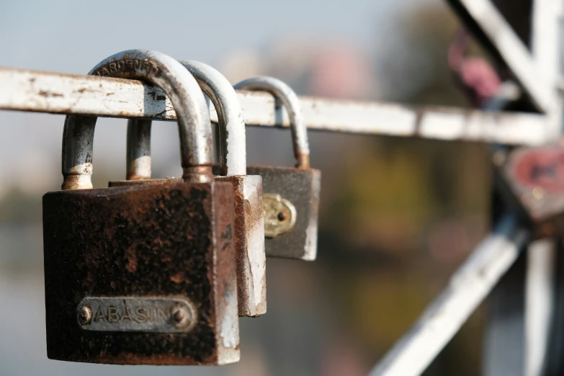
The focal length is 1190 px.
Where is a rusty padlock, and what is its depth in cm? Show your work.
Pixel: (142, 246)
Edges: (138, 363), (149, 52)
Size in pixels = sqrt((149 - 138)^2 + (363 - 52)^2) = 311 px
Real size ≈ 9.6 cm
Depth = focal length * real size / size in pixels = 1190 * 9.6 / 311 = 36.7 cm
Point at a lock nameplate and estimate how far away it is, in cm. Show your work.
Pixel: (137, 314)
Edges: (76, 312), (196, 317)
Size in pixels = sqrt((196 - 76)^2 + (317 - 312)^2) = 120 px
Real size ≈ 3.6 cm
Depth = focal length * real size / size in pixels = 1190 * 3.6 / 120 = 35.7 cm
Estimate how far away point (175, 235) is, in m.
0.359
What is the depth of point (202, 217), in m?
0.356
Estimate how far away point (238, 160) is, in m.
0.402
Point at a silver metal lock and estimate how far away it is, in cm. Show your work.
Pixel: (228, 173)
Edges: (181, 61), (265, 312)
Size in pixels = sqrt((265 - 181)^2 + (312 - 61)^2) = 265 px
Real size ≈ 8.7 cm
Depth = focal length * real size / size in pixels = 1190 * 8.7 / 265 = 39.1 cm
